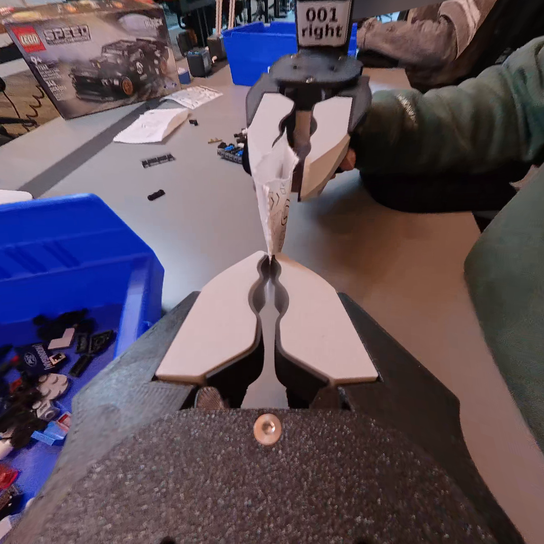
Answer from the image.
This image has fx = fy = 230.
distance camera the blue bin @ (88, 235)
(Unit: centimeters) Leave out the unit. 15.8
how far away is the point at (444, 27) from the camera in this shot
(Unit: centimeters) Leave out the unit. 59.1
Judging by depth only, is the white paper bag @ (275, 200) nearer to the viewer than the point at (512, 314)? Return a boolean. true
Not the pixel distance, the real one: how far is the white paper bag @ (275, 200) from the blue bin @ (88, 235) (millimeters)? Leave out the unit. 137
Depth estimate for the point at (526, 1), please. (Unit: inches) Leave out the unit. 25.4
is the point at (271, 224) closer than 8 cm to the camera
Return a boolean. false
